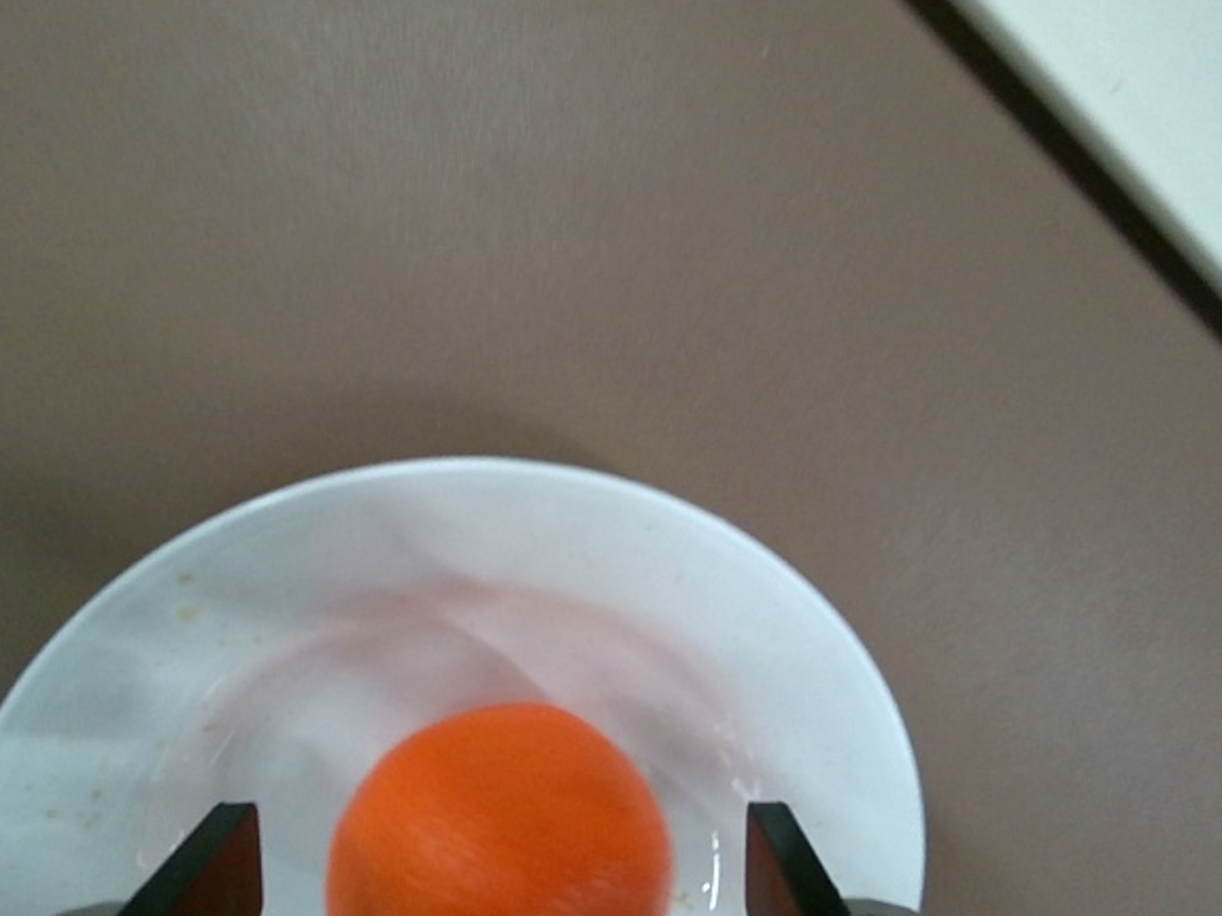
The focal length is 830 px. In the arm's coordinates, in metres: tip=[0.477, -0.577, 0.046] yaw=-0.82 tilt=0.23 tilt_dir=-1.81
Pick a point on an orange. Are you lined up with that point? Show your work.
Orange: pixel (498, 857)
Where the gripper would land: (505, 819)
Gap right in the image ≈ -0.002 m
Gap up in the image ≈ 0.002 m
Image right, in the arm's axes = (cos(yaw), sin(yaw)) = (cos(-0.82), sin(-0.82)) = (0.682, -0.731)
Image up, in the arm's axes = (-sin(yaw), cos(yaw)) = (0.731, 0.682)
Move = gap right · image right + gap up · image up = -0.002 · (0.682, -0.731) + 0.002 · (0.731, 0.682) = (0.000, 0.003) m
Target = tip + move = (0.477, -0.577) + (0.000, 0.003) = (0.477, -0.574) m
Distance to move = √(0.000² + 0.003²) = 0.003 m
Lined up (within 0.02 m)? 0.003 < 0.02, so yes
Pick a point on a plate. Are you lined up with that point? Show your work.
Plate: pixel (296, 625)
Where the gripper would land: (505, 819)
Gap right in the image ≈ -0.044 m
Gap up in the image ≈ 0.029 m
Image right, in the arm's axes = (cos(yaw), sin(yaw)) = (cos(-0.82), sin(-0.82)) = (0.682, -0.731)
Image up, in the arm's axes = (-sin(yaw), cos(yaw)) = (0.731, 0.682)
Move = gap right · image right + gap up · image up = -0.044 · (0.682, -0.731) + 0.029 · (0.731, 0.682) = (-0.009, 0.052) m
Target = tip + move = (0.477, -0.577) + (-0.009, 0.052) = (0.468, -0.525) m
Distance to move = √((-0.009)² + 0.052²) = 0.053 m
Lined up (within 0.02 m)? 0.053 ≥ 0.02, so no
